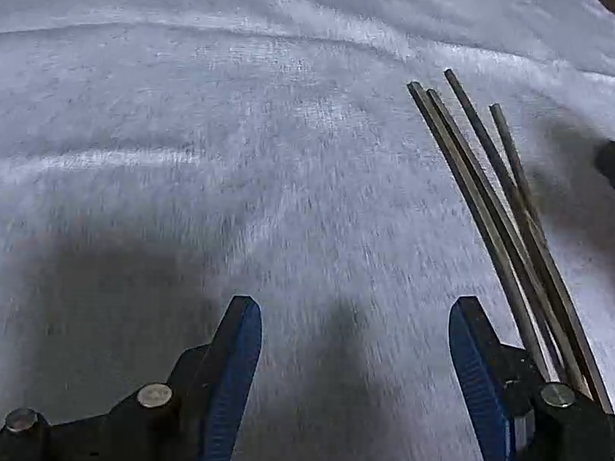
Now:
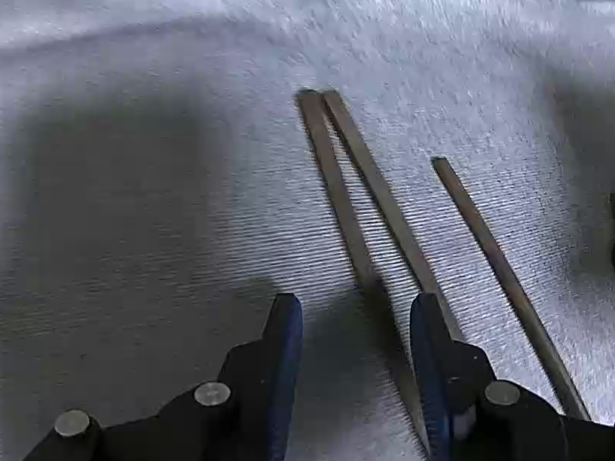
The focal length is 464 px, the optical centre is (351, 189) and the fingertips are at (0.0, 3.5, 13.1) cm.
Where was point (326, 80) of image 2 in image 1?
[429, 85]
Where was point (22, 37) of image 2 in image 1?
[243, 27]
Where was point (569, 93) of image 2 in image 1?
[569, 120]
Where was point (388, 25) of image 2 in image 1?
[460, 64]
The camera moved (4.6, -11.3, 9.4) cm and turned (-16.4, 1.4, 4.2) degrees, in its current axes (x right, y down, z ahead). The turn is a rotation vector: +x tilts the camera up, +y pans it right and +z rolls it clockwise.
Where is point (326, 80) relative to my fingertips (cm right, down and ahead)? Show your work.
In image 1: (429, 85)
Lens distortion: small
Without the rotation = (429, 85) rotated by (16.4, -1.4, -4.2) degrees = (412, -74)
Shift in y = -74 - 80 = -154 px
Pixels from centre = -74 - 189 = -263 px
Depth = (focal length * move down - pixels from centre * move ahead) / shift = (464 * (-11.3) - (-263) * 9.4) / (-154) = (-5243.2 - (-2472.2)) / (-154) = -2771 / (-154) = 18.0 cm
Right of the camera = (x - centre x) * depth / focal length = (326 - 351) * 18.0 / 464 = -1.0 cm
Down from the camera = (y - centre y) * depth / focal length = (80 - 189) * 18.0 / 464 = -4.2 cm
From the fingertips = (right, down, depth) - fingertips = (-1.0, -4.2, 18.0) - (0.0, 3.5, 13.1) = (-1.0, -7.7, 4.9) cm
Would the fingertips close on that exact spot? no
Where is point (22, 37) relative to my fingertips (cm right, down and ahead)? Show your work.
In image 1: (243, 27)
Lens distortion: too large to triangulate
Estimated depth ~ 14.5 cm
Right of the camera ~ -13.3 cm
Down from the camera ~ -6.1 cm
From the fingertips = (right, down, depth) - fingertips = (-13.3, -6.1, 14.5) - (0.0, 3.5, 13.1) = (-13.3, -9.6, 1.4) cm
Would the fingertips close on that exact spot? no
